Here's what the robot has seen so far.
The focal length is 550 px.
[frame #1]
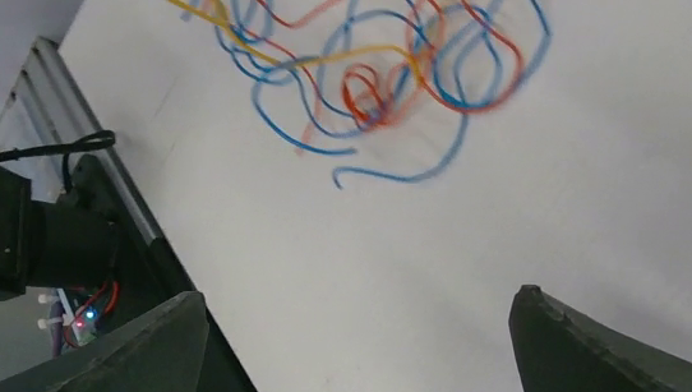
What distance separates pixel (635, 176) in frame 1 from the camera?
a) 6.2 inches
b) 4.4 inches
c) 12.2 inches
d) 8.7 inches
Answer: d
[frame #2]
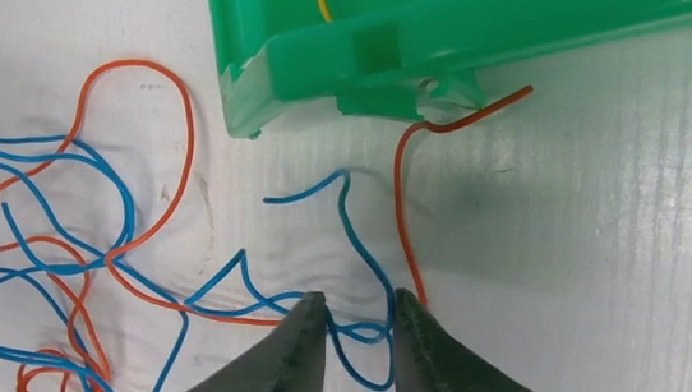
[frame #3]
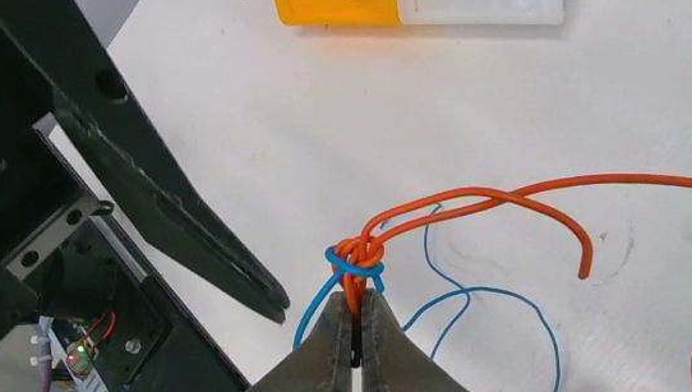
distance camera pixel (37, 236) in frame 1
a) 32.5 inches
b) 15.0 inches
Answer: b
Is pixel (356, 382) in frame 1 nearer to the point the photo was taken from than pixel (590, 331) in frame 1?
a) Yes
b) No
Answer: b
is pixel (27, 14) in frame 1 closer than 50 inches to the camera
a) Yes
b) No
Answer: a
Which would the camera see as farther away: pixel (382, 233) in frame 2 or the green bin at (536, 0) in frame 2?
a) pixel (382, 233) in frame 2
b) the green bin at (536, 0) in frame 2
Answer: a
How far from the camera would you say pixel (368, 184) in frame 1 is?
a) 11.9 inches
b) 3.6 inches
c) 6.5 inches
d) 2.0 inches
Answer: a
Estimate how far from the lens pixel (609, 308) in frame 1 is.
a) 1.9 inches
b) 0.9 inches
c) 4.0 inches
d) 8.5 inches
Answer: d
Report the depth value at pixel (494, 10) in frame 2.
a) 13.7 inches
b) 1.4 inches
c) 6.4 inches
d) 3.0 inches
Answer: d
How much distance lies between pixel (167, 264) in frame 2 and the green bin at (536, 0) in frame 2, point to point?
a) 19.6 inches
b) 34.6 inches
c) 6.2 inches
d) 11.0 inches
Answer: c
